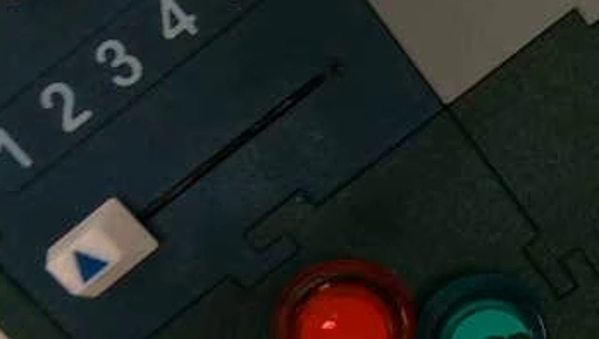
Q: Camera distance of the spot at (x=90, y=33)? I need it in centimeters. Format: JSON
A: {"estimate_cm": 17.0}
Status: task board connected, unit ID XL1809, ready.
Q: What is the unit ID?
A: XL1809
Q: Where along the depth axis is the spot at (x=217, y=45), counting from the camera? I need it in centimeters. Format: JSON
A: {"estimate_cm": 16.9}
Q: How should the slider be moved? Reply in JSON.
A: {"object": "slider", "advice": "grip the cap lightly by its sides and slide it along the slot without lifting or twisting"}
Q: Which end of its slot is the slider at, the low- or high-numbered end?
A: The low-numbered end
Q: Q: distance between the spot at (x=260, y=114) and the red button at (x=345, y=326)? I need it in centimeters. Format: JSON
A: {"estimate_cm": 5.0}
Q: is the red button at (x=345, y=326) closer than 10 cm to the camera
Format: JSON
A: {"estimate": false}
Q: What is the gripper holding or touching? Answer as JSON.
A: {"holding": null, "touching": null, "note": "no gripper or contact visible in view"}
